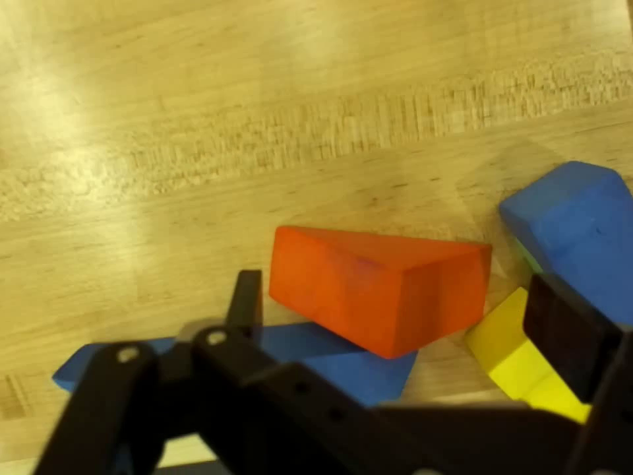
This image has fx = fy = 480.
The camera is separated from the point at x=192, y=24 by 21.2 centimeters.
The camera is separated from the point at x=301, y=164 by 22.7 centimeters.
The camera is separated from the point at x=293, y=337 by 23.4 centimeters.
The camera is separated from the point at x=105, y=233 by 23.7 centimeters.
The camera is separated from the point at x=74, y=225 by 23.6 centimeters.
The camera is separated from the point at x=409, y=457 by 7.2 centimeters.
